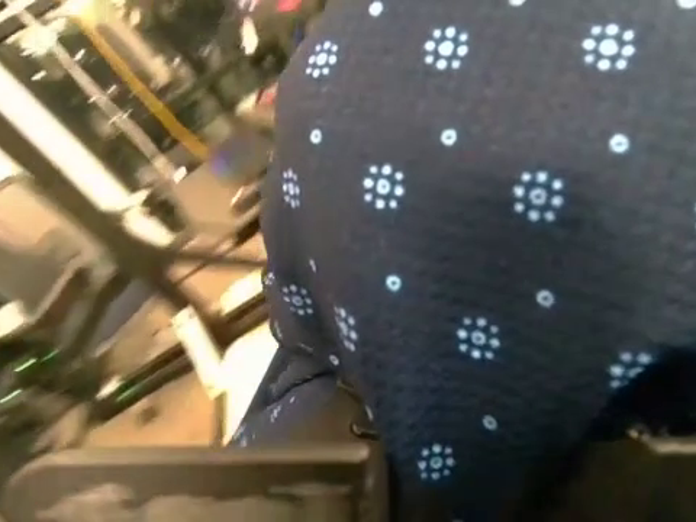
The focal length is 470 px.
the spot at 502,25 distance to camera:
0.068 metres.
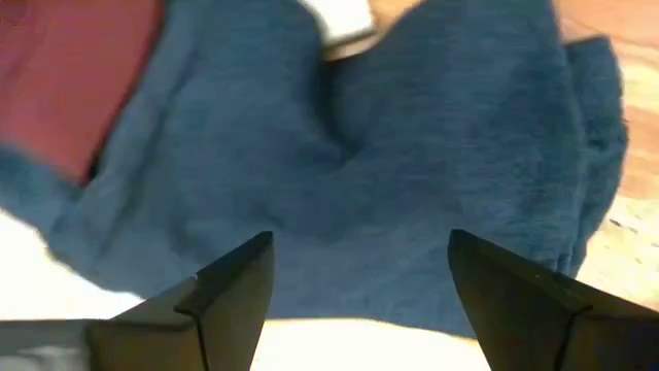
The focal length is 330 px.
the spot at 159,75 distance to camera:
0.155 metres.
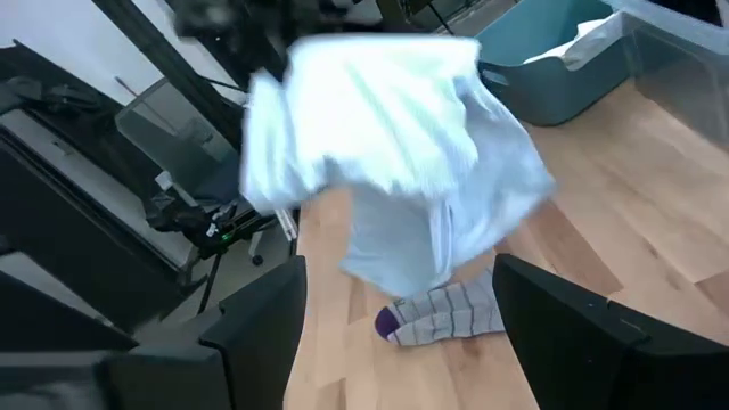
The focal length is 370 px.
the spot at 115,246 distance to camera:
2.387 metres.
